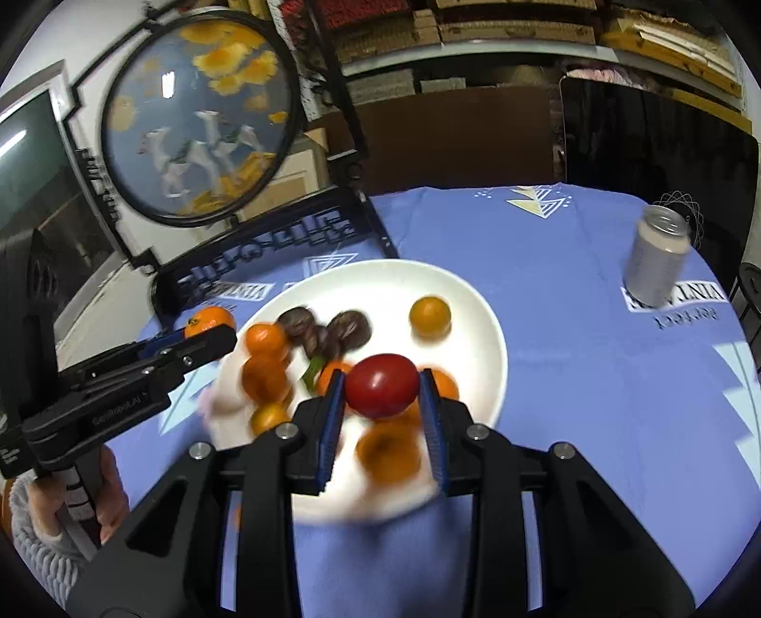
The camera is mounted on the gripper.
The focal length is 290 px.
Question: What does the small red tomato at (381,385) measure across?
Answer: approx. 29 mm

